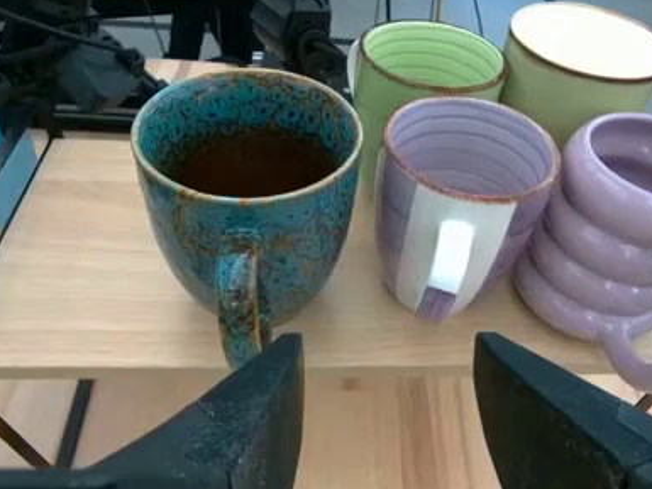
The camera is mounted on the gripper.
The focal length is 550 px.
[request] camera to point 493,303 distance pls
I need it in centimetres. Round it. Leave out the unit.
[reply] 32
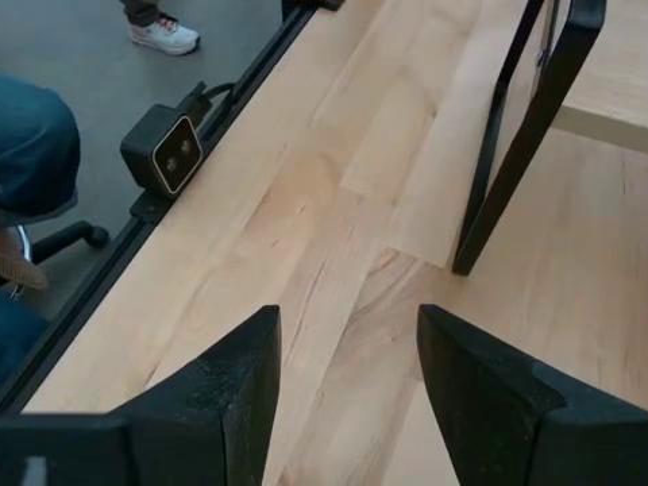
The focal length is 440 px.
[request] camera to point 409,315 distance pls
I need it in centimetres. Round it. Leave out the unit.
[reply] 28
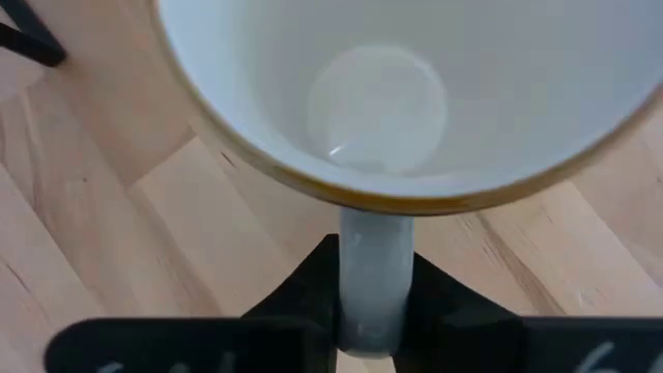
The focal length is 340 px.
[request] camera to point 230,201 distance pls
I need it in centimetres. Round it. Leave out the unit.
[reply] 17
